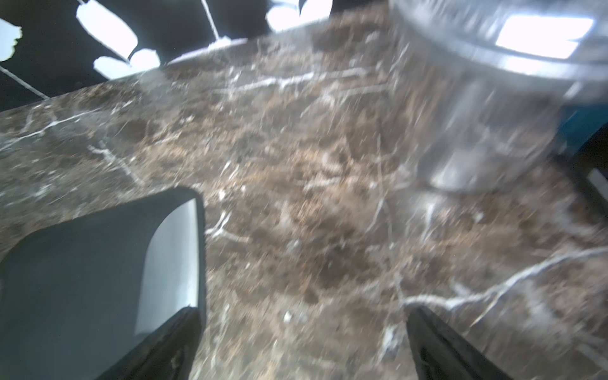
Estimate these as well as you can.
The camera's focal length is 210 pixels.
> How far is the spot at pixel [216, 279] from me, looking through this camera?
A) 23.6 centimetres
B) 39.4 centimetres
A
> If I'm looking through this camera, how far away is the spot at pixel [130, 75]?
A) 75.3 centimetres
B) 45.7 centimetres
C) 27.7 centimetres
B
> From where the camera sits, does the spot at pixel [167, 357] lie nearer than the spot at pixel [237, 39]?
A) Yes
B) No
A
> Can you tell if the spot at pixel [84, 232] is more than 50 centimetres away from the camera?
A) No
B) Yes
A
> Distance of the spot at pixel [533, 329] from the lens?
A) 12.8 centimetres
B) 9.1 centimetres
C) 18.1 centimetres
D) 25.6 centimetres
C
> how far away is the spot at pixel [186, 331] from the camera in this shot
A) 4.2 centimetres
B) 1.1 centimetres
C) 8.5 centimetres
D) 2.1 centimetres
C
